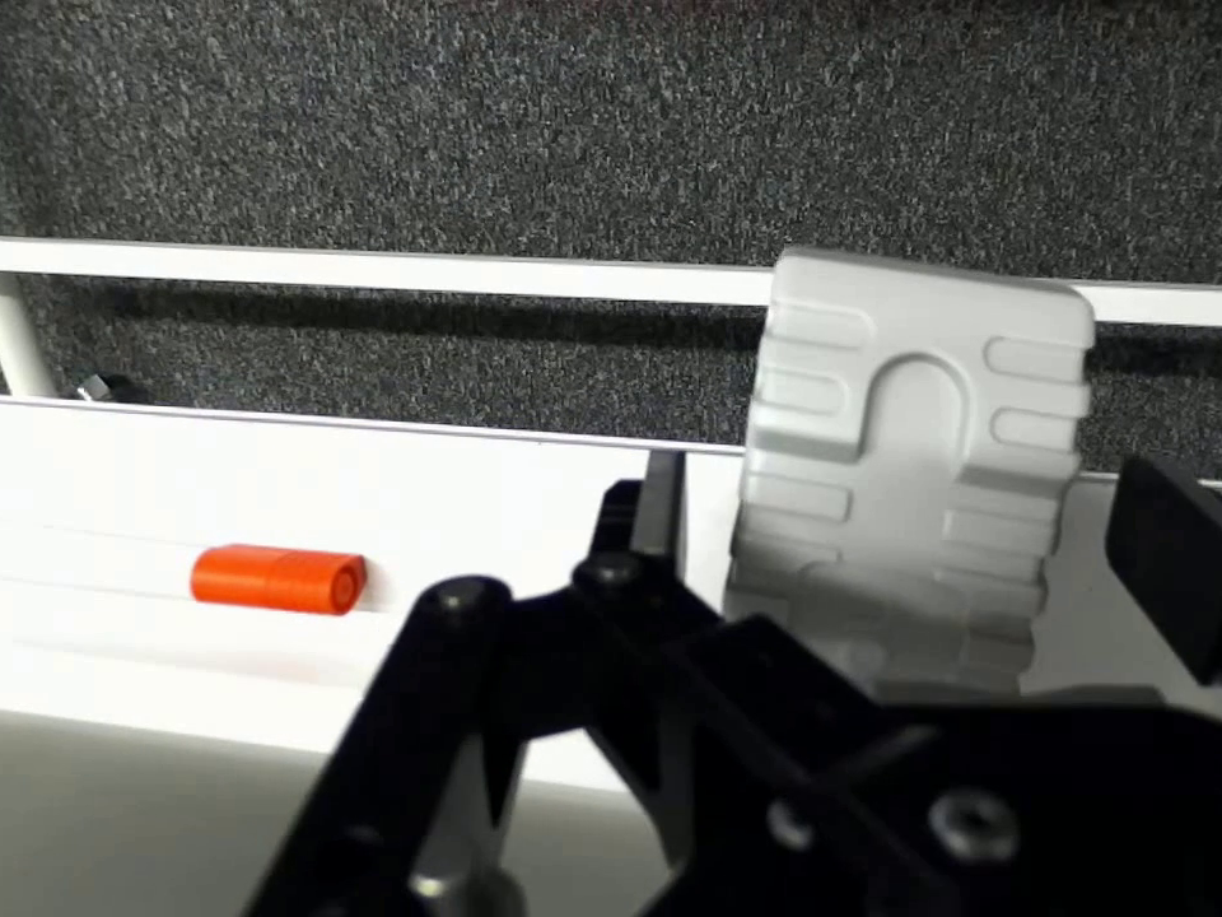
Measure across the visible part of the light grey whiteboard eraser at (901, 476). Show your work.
Actual size: about 5.5 cm
Edges: (746, 453), (1064, 501)
Apparent size = sqrt((1064 - 746)^2 + (501 - 453)^2) = 322 px
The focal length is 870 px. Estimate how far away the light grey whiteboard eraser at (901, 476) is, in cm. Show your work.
Distance from the camera = focal length * actual size / apparent size = 870 * 5.5 / 322 = 14.9 cm
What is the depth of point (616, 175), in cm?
84.7
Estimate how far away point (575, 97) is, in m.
0.82
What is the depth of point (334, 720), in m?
0.25
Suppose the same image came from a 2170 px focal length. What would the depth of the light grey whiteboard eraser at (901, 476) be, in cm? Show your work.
Distance from the camera = focal length * actual size / apparent size = 2170 * 5.5 / 322 = 37.1 cm
